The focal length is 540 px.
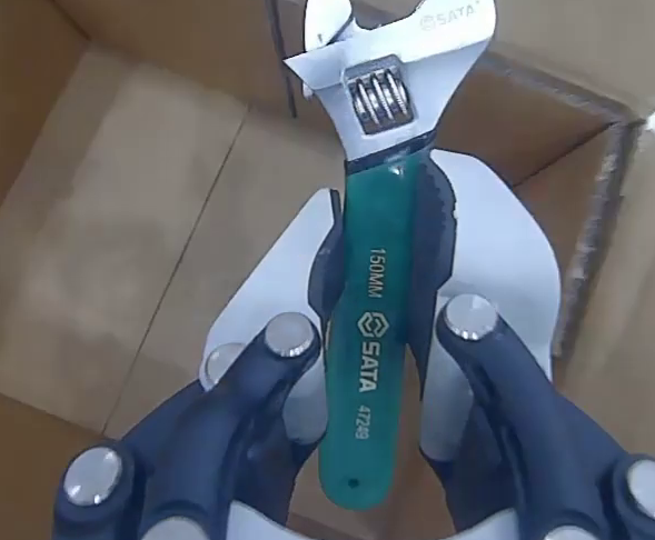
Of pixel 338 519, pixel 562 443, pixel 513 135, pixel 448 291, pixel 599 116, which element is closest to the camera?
pixel 562 443

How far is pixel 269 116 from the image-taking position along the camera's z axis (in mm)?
339

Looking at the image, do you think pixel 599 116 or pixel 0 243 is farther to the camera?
pixel 0 243

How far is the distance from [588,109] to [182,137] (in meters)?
0.248

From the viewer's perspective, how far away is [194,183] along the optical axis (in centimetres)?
34.1

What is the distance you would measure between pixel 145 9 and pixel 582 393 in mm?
256

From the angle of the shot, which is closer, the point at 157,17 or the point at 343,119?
the point at 343,119

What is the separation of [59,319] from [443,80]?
30.7 cm

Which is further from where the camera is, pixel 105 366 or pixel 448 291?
pixel 105 366

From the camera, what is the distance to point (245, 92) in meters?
0.321

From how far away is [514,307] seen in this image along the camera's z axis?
9.5 cm

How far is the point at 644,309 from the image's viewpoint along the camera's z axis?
161mm

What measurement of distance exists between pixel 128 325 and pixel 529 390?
301mm

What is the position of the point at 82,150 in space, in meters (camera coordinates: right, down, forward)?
(-0.156, -0.075, 0.343)

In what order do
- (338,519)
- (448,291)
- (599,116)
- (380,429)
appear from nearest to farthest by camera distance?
(448,291) < (380,429) < (599,116) < (338,519)

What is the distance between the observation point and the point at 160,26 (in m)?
0.269

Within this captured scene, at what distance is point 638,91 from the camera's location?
17.3 cm

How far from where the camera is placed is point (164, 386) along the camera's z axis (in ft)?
1.106

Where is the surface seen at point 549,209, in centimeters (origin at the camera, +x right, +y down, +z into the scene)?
(9.5, -2.6, 22.5)

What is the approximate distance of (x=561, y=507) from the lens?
0.065m

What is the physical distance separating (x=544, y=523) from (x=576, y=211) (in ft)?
0.515

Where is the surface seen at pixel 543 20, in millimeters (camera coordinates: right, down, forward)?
(72, -84, 166)

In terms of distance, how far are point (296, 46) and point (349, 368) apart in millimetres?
163
